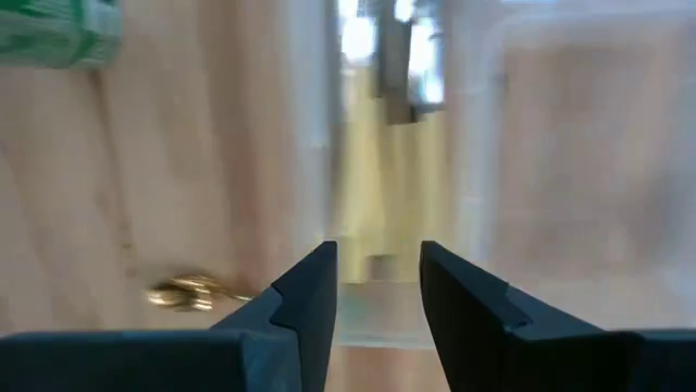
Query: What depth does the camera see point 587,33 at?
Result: 21.1 centimeters
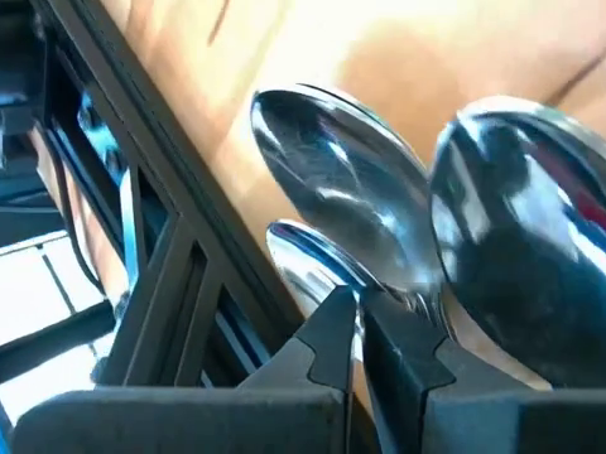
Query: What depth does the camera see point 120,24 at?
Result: 17.0 centimeters
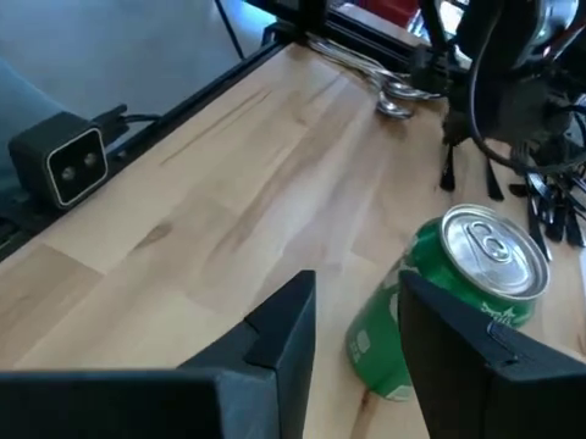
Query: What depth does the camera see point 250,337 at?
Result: 6.8 centimeters
